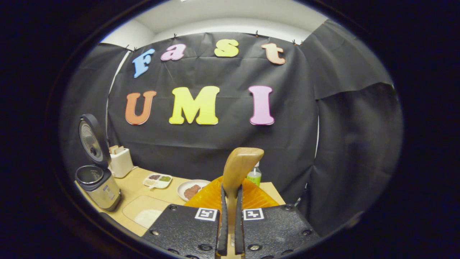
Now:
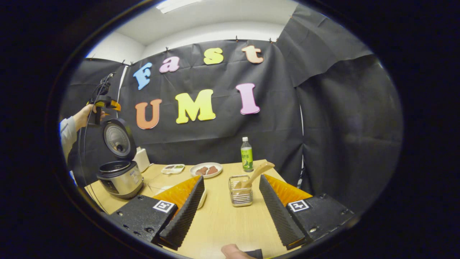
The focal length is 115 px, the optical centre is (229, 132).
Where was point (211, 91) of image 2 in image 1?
[217, 89]
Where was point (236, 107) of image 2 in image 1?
[245, 113]
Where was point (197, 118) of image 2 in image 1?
[195, 120]
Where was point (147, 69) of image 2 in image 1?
[148, 55]
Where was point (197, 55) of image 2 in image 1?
[208, 45]
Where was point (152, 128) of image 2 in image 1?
[140, 124]
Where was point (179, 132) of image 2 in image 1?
[171, 135]
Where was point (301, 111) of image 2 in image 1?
[319, 129]
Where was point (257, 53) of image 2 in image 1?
[279, 53]
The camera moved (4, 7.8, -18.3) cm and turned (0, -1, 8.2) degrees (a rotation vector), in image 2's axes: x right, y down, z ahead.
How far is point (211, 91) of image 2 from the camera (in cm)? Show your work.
Same point in image 1: (217, 89)
Lens distortion: too large to triangulate
Depth ≈ 91.4 cm
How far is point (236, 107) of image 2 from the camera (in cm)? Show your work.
Same point in image 1: (245, 113)
Lens distortion: small
Corrected for the turn = (245, 113) rotated by (0, 1, -8.2) degrees = (244, 111)
Shift in x = 244 − 236 = 8 px, too small to triangulate
Depth ≈ 89.9 cm
